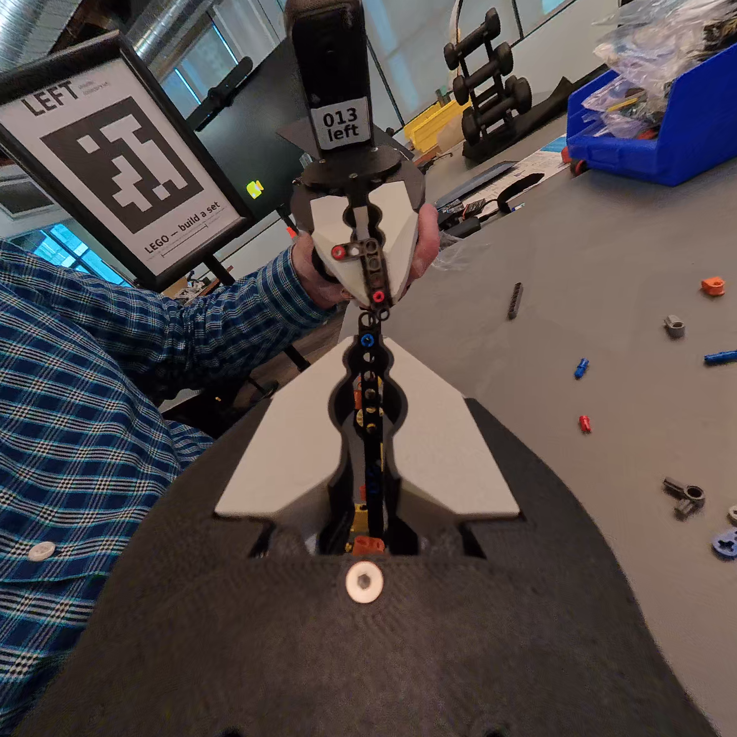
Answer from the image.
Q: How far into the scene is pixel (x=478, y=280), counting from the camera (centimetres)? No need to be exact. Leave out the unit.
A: 42
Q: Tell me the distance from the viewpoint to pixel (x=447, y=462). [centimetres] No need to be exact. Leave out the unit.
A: 7
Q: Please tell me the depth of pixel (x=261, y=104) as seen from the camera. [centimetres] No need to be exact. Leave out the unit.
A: 291
